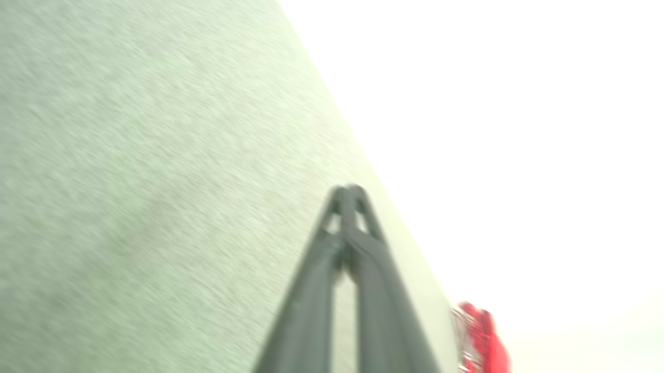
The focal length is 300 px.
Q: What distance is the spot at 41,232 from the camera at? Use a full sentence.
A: The distance from the camera to the spot at 41,232 is 4.9 in.
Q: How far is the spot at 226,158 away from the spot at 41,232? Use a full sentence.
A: A straight line from the spot at 226,158 to the spot at 41,232 would be 4.7 in long.
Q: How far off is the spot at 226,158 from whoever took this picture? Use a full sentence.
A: From where the picture was taken, the spot at 226,158 is about 8.9 in away.
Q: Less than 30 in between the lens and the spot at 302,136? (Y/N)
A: Y.
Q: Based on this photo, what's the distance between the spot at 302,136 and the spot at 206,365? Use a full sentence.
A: The straight-line distance between the spot at 302,136 and the spot at 206,365 is 10.2 in.
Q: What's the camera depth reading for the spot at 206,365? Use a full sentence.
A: The range from the camera to the spot at 206,365 is 6.4 in.
